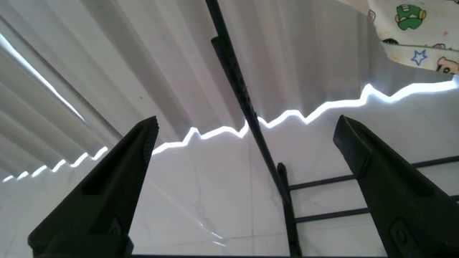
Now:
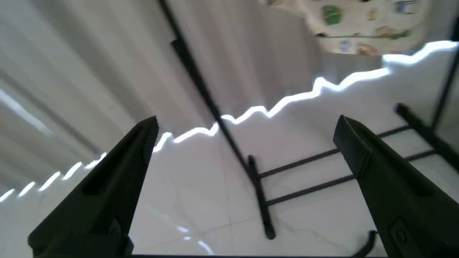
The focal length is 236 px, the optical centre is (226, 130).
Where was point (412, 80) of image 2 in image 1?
out of view
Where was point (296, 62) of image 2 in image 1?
[344, 66]
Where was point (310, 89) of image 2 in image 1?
[357, 98]
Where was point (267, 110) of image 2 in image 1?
[305, 115]
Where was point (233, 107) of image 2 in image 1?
[267, 109]
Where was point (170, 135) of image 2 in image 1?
[196, 130]
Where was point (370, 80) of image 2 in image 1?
[430, 93]
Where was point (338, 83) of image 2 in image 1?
[390, 94]
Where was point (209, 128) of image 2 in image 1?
[237, 129]
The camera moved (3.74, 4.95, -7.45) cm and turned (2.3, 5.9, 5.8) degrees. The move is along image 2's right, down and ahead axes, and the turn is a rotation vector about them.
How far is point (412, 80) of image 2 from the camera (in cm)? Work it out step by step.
Same point in image 1: out of view, so can't triangulate
Estimated depth ~ 110.9 cm
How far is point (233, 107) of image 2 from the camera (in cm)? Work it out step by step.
Same point in image 1: (267, 109)
Lens distortion: small
Corrected for the turn = (267, 109) rotated by (-2.3, -5.9, -5.8) degrees = (240, 116)
Parallax in y = 116 - 107 = 9 px, too small to triangulate
Estimated depth ~ 131.2 cm
